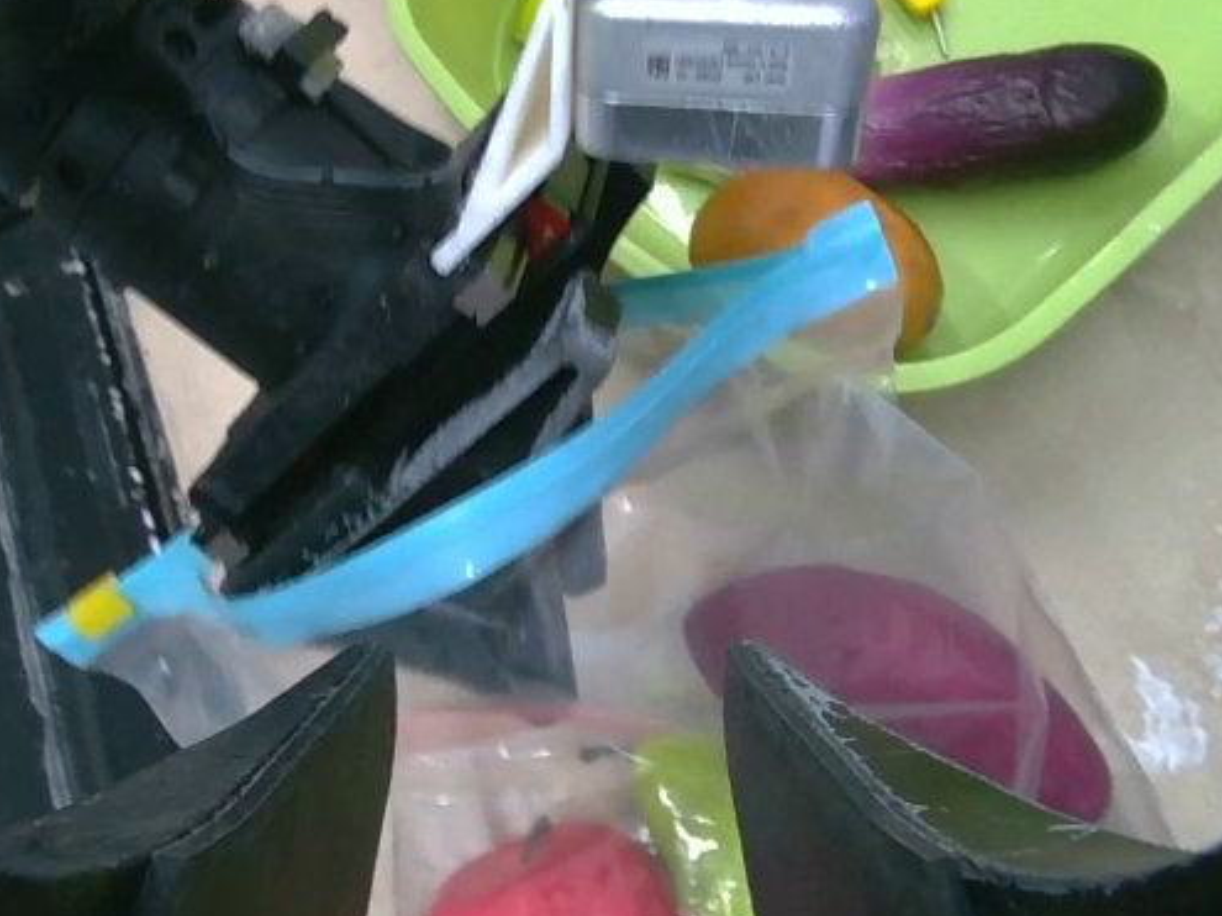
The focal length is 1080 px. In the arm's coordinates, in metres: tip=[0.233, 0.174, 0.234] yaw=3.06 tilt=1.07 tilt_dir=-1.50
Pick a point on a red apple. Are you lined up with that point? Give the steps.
Red apple: at (561, 902)
Where the gripper would land, going straight down: (734, 705)
Gap right in the image ≈ -0.046 m
Gap up in the image ≈ -0.054 m
Image right, in the arm's axes = (cos(yaw), sin(yaw)) = (cos(3.06), sin(3.06)) = (-0.997, 0.082)
Image up, in the arm's axes = (-sin(yaw), cos(yaw)) = (-0.082, -0.997)
Move = gap right × image right + gap up × image up = -0.046 × (-0.997, 0.082) + (-0.054) × (-0.082, -0.997) = (0.050, 0.050) m
New position = tip + move = (0.233, 0.174) + (0.050, 0.050) = (0.283, 0.224) m
Distance to move = √(0.050² + 0.050²) = 0.071 m
Lined up (within 0.02 m)? 0.071 ≥ 0.02, so no
